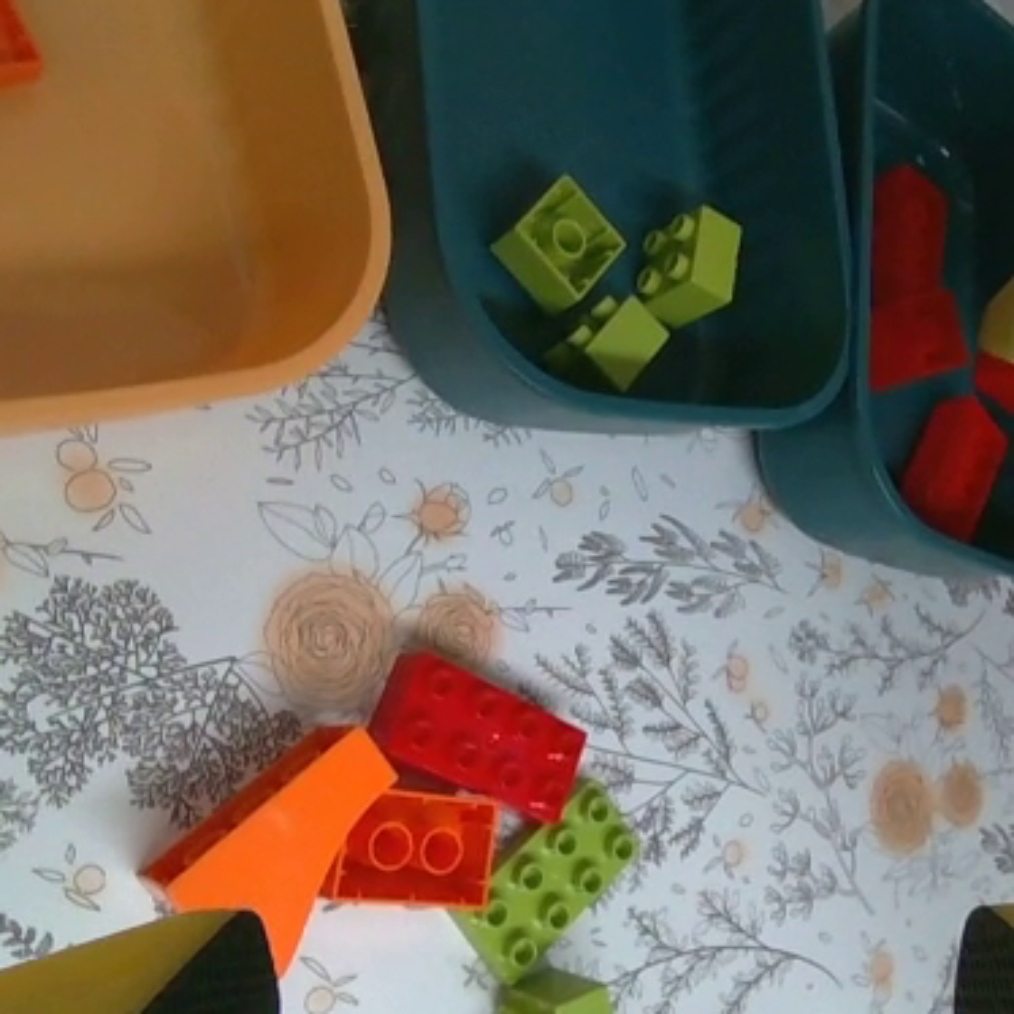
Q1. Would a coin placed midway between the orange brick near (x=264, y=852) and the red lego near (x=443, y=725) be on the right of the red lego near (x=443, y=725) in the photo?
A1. no

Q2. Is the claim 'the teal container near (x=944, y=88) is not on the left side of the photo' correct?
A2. yes

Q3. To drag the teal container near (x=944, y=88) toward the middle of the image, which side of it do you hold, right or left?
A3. left

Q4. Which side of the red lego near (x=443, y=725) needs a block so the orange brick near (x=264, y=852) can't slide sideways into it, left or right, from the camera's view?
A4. left

